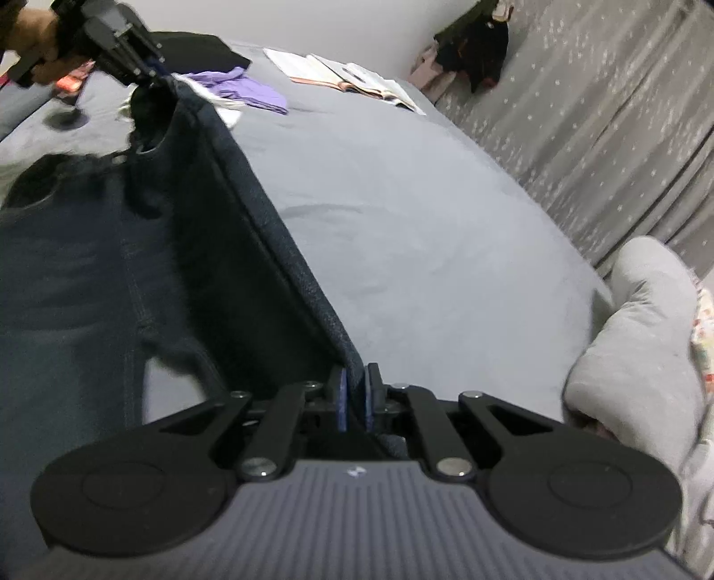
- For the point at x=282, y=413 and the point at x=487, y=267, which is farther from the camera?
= point at x=487, y=267
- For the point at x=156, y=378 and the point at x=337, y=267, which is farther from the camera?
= point at x=337, y=267
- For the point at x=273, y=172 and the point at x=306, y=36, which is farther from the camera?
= point at x=306, y=36
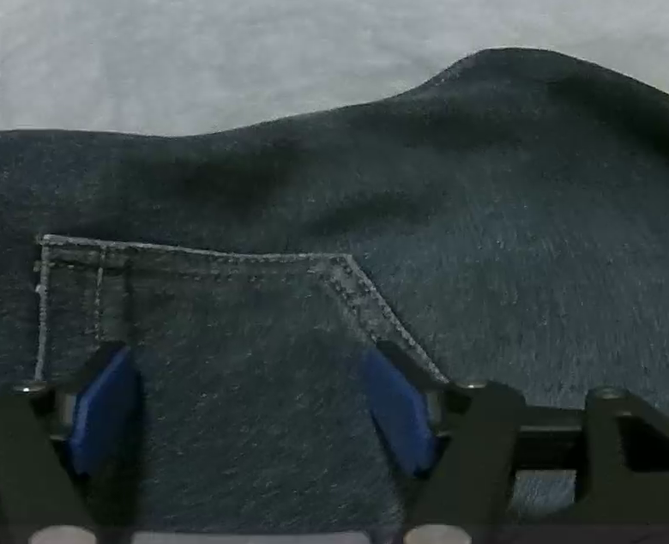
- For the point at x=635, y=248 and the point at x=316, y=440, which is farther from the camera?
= point at x=635, y=248
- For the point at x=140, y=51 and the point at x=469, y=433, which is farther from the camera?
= point at x=140, y=51
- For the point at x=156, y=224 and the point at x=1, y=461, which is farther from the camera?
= point at x=156, y=224
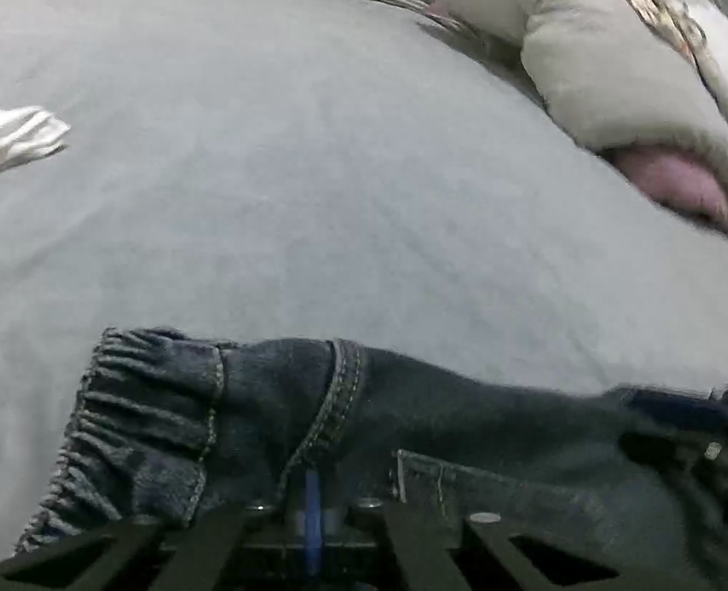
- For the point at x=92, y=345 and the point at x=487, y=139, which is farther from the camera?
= point at x=487, y=139
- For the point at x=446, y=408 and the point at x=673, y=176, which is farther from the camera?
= point at x=673, y=176
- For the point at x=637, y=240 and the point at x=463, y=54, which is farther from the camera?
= point at x=463, y=54
